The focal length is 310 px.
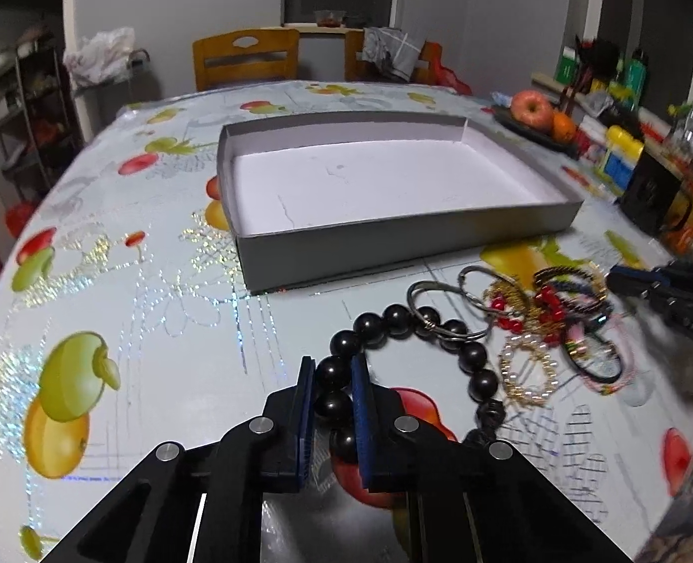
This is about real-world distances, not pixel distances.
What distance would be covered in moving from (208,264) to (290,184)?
0.334 feet

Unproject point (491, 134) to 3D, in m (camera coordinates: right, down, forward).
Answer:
(0.173, -0.175, 0.308)

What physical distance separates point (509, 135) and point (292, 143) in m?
0.402

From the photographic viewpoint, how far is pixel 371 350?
14.2 cm

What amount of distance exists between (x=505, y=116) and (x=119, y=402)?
0.667 m

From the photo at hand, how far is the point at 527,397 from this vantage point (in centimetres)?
12.6

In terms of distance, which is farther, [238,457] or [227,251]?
[227,251]

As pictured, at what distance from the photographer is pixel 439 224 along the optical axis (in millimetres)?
167

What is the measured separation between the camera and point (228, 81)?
959 millimetres

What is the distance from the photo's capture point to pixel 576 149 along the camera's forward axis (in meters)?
0.445

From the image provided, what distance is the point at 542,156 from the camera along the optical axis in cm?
40.5

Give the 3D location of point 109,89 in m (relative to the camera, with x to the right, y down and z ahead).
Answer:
(-1.014, -0.848, 0.836)

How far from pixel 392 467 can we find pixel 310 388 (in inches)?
1.58

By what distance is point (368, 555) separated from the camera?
0.256 feet

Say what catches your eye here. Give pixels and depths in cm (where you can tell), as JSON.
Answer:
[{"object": "shallow grey box", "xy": [435, 232], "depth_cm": 17.2}, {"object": "black bead bracelet", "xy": [396, 318]}, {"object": "fruit-print cloth", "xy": [134, 310], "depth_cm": 14.4}]

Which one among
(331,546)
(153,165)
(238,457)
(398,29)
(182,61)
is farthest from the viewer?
(398,29)

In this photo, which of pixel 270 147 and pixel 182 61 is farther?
pixel 182 61

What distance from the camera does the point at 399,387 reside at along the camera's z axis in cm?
13.0
